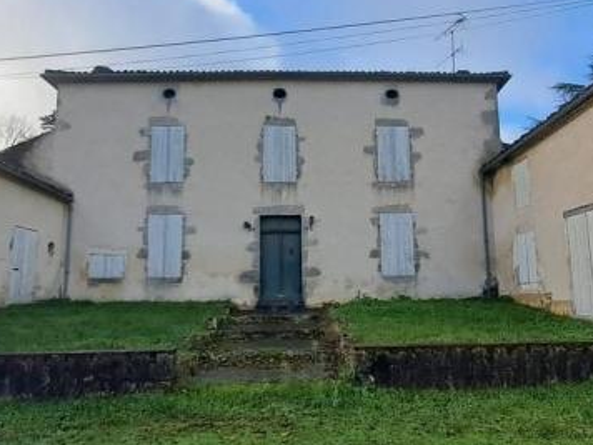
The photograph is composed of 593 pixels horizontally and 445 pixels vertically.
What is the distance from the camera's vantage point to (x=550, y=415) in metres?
5.32

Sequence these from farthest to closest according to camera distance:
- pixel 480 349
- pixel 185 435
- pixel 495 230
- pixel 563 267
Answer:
pixel 495 230
pixel 563 267
pixel 480 349
pixel 185 435

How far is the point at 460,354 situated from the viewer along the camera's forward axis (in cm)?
654

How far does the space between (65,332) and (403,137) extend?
866 centimetres

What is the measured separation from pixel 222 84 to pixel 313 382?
9249 millimetres

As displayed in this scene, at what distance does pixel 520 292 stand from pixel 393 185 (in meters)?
3.85

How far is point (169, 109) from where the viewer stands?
1397cm

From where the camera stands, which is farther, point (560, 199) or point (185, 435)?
point (560, 199)

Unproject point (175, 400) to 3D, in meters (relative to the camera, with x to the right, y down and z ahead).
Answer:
(-1.30, 1.94, 6.21)

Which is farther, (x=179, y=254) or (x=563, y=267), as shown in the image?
(x=179, y=254)

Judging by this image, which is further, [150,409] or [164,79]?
[164,79]

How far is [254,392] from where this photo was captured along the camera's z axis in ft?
20.9

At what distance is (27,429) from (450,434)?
3974mm

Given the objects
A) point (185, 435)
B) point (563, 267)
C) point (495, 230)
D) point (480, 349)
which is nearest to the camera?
point (185, 435)

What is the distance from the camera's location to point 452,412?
560 cm

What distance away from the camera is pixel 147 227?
13.5 metres

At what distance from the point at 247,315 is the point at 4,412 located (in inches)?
223

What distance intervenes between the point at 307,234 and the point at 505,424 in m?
8.51

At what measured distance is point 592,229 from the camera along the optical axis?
8806 mm

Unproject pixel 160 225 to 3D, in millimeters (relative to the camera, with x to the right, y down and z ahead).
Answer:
(-3170, 76, 13493)

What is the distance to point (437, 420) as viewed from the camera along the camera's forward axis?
17.6ft

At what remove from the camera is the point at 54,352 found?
675cm

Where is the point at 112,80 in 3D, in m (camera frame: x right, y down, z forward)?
(-4.45, -3.46, 13.98)
